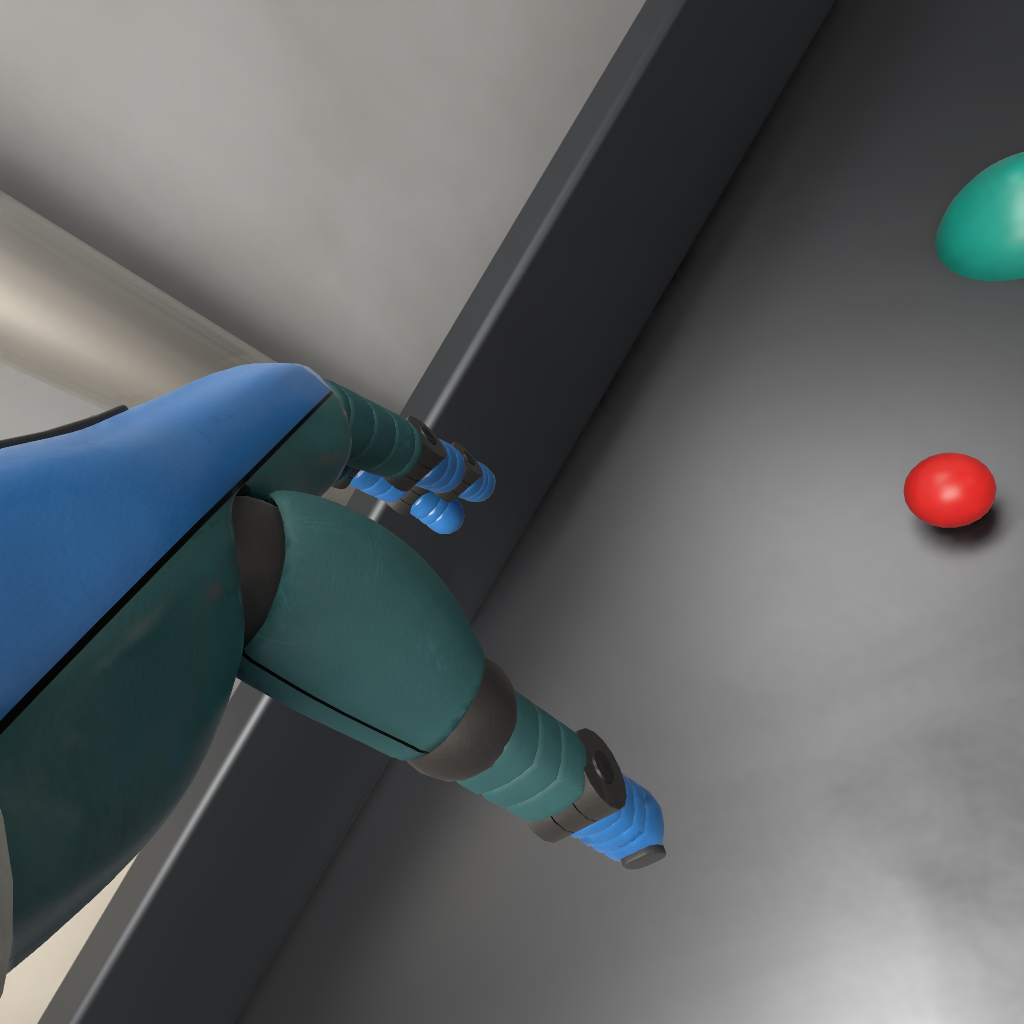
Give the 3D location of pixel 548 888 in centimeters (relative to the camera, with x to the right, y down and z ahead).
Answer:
(3.3, 34.1, 54.7)

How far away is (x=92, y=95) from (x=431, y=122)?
20.04 inches

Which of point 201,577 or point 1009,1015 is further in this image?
point 1009,1015

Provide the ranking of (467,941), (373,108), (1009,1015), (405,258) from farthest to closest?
(405,258) > (373,108) > (467,941) > (1009,1015)

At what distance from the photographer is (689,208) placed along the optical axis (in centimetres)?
70.4

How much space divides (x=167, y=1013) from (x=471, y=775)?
0.81 m

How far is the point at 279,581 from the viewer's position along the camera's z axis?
81mm

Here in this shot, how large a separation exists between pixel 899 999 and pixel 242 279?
111.8cm

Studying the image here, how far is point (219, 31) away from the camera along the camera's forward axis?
83.8cm

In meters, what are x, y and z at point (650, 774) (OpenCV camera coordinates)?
(0.121, 0.230, 0.530)

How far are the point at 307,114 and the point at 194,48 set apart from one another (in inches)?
6.39

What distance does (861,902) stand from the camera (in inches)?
16.22

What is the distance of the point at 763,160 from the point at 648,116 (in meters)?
0.19

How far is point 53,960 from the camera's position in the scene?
3.555ft

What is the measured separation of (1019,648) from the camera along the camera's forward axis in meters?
0.41

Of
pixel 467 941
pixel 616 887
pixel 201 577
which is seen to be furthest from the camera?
pixel 467 941

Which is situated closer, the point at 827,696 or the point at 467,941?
the point at 827,696

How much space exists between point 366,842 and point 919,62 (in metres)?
1.04

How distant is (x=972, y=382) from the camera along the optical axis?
491 millimetres

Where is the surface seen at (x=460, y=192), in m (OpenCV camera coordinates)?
(-0.097, -0.601, 1.138)

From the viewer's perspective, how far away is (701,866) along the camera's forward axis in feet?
1.57

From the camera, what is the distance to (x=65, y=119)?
0.77m

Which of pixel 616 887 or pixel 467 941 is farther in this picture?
pixel 467 941
